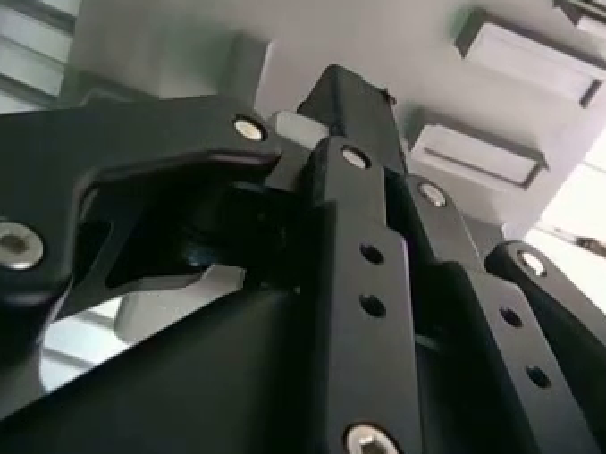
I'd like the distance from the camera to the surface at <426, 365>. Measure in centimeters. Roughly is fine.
9
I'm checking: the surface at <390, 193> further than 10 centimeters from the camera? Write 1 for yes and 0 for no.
1
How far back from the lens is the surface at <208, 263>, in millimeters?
116
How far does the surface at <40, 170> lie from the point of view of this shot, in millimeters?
86
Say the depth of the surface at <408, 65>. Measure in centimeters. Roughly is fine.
28
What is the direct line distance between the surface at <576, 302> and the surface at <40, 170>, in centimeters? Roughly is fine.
9
